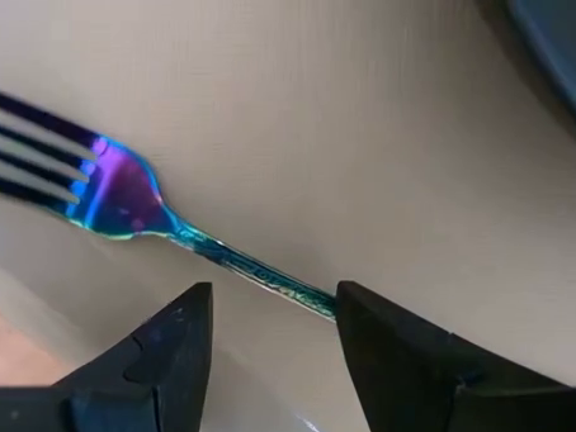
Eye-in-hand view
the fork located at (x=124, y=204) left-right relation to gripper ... Left.
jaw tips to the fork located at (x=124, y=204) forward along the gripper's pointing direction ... 0.014 metres.
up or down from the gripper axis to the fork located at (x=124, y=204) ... Up.
